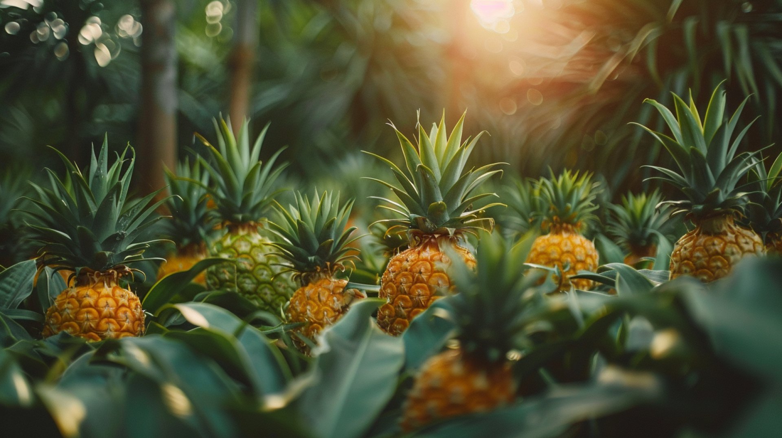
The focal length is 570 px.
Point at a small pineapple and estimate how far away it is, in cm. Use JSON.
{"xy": [429, 220], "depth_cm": 75.5}
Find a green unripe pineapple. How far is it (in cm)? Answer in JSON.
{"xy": [245, 220], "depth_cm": 99.4}
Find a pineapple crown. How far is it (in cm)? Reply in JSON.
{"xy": [92, 215], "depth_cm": 76.1}
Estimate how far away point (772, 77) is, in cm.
134.5
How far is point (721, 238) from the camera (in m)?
0.701
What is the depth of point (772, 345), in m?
0.377
